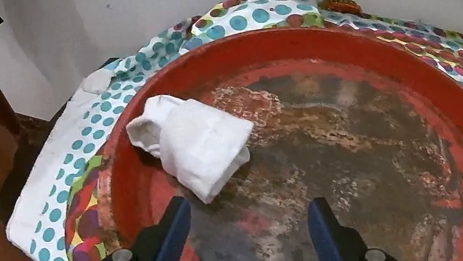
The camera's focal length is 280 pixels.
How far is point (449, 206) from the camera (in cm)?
16.7
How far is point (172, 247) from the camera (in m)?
0.089
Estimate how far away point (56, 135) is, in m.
0.452
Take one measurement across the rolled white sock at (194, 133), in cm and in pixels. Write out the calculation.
Actual span ≈ 5.4 cm
Endpoints: (165, 170), (215, 108)
Span in the image = √((215 − 165)² + (170 − 108)²) = 80 px
